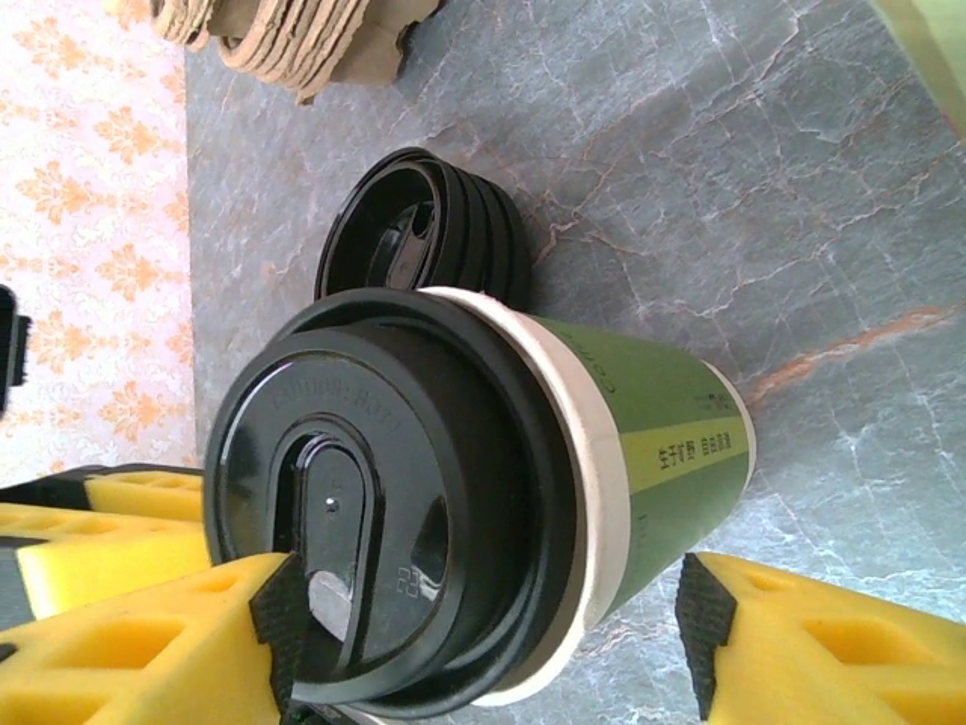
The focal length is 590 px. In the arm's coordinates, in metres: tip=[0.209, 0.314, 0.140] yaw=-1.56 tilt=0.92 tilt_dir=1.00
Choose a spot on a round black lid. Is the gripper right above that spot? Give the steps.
Round black lid: pixel (387, 446)
Going straight down, the gripper lands at: (491, 579)
Error right in the image: about -0.016 m
Error up in the image: about 0.020 m
Image right, in the arm's axes = (cos(yaw), sin(yaw)) = (cos(-1.56), sin(-1.56)) = (0.011, -1.000)
Image up, in the arm's axes = (-sin(yaw), cos(yaw)) = (1.000, 0.011)
Move = error right * image right + error up * image up = -0.016 * (0.011, -1.000) + 0.020 * (1.000, 0.011) = (0.020, 0.016) m
New position = tip + move = (0.209, 0.314) + (0.020, 0.016) = (0.229, 0.330) m
Distance to move = sqrt(0.020^2 + 0.016^2) = 0.026 m
Lined up (within 0.02 m)? 0.026 >= 0.02, so no
